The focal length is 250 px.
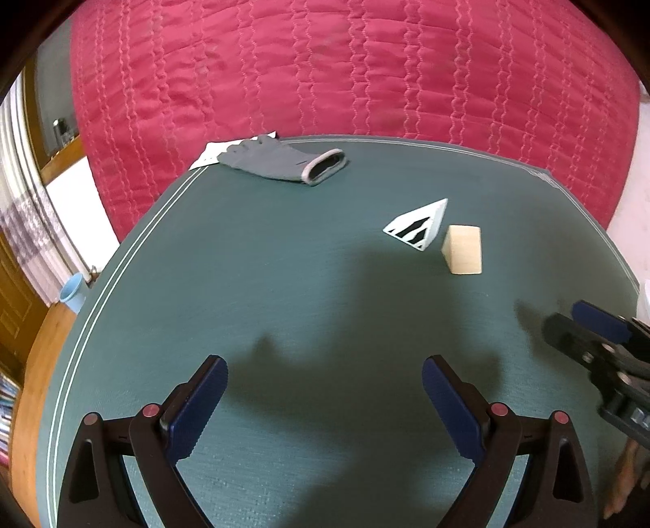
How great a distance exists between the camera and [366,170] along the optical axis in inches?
11.92

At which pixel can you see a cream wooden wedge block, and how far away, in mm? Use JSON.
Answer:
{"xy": [463, 250], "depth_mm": 179}

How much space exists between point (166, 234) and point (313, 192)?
0.172 m

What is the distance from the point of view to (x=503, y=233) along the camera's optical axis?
0.711ft

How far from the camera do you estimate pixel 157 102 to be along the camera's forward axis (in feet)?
1.094

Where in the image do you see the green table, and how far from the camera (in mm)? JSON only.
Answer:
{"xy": [284, 284], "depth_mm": 180}

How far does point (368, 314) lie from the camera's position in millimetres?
161

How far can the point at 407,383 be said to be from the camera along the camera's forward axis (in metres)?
0.129

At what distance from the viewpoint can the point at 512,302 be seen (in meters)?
0.160

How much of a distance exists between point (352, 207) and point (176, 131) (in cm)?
45.1

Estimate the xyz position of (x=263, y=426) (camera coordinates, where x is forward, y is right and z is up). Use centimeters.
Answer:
(11.6, -3.4, -7.5)

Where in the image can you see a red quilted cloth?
(345, 69)

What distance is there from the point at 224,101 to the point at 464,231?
477mm

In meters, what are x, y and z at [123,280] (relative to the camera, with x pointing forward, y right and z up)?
(0.191, -0.205, 0.005)

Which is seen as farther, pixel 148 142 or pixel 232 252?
pixel 148 142

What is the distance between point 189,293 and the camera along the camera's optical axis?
0.178 m

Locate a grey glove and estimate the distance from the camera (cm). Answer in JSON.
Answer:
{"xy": [284, 163], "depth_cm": 28.8}

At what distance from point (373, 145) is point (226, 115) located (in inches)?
11.57

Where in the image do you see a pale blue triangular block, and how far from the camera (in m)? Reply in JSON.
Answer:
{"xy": [421, 226], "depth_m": 0.183}

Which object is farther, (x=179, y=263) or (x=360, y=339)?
(x=179, y=263)

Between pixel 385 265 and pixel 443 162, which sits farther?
pixel 443 162

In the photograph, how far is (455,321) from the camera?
153mm
